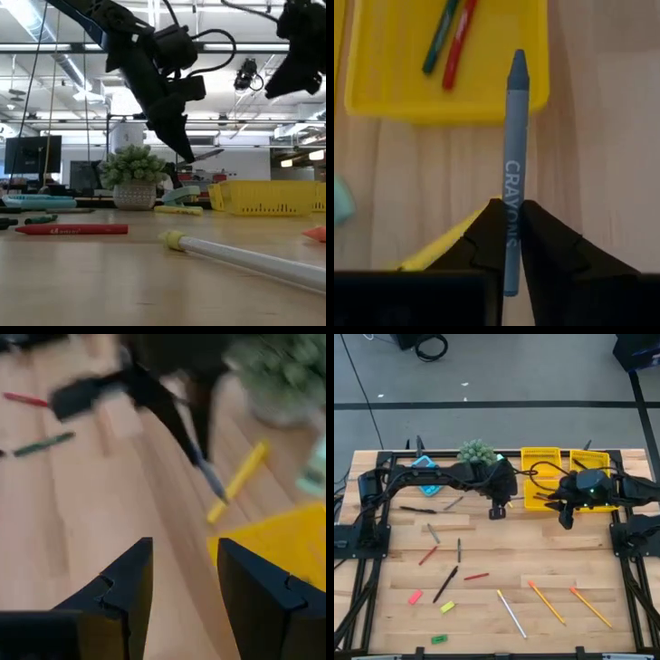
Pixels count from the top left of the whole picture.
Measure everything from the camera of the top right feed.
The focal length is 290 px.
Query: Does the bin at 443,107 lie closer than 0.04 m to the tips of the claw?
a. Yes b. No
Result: b
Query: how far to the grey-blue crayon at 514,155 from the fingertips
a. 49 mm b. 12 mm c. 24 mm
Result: c
